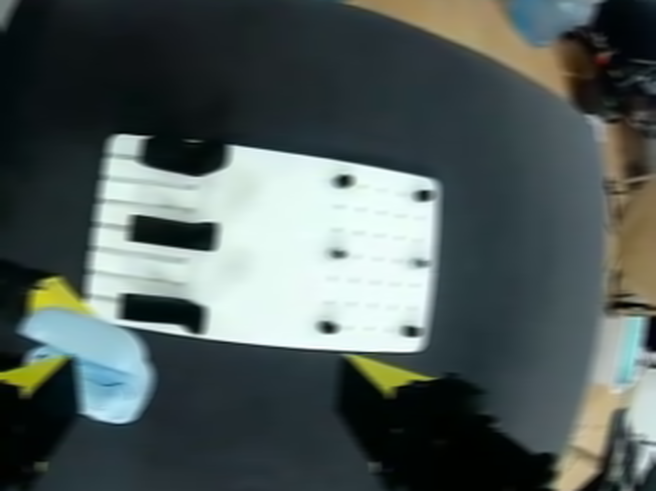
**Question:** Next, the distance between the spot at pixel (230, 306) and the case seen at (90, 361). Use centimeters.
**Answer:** 17 cm

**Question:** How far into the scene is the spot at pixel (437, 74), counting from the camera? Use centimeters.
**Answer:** 35 cm

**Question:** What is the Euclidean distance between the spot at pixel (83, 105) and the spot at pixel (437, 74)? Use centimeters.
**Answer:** 36 cm

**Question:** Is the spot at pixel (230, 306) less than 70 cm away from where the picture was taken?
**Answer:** Yes

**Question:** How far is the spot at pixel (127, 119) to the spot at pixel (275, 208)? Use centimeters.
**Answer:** 15 cm

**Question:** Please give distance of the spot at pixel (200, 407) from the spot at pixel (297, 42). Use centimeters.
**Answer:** 35 cm

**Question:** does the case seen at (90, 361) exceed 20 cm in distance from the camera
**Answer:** No

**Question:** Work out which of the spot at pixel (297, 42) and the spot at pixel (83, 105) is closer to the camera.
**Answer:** The spot at pixel (83, 105)

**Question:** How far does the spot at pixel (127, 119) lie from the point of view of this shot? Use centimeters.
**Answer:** 26 cm

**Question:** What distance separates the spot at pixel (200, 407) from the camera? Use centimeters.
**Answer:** 27 cm

